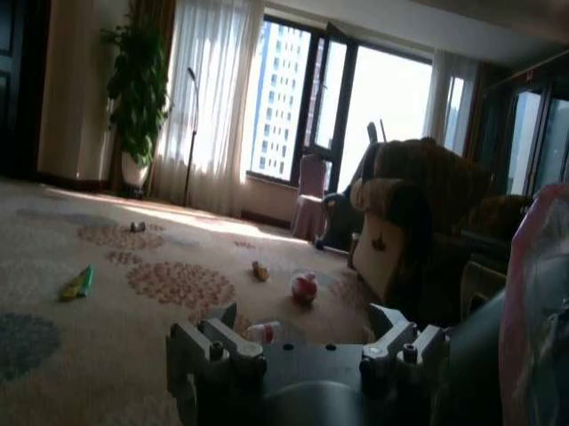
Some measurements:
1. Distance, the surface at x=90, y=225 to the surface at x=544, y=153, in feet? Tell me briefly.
About 14.0 ft, straight-line.
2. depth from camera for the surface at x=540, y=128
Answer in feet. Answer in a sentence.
It's roughly 9.9 ft from the lens.
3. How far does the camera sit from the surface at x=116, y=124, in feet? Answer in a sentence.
The depth is 11.5 ft.
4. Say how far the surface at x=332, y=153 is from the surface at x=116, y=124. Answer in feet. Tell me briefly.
Roughly 9.5 ft in a straight line.
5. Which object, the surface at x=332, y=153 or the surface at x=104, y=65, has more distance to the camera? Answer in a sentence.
I'd go with the surface at x=332, y=153.
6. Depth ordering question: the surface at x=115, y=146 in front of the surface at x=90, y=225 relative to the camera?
No.
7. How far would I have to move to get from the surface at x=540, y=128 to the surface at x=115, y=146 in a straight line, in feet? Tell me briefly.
16.2 ft
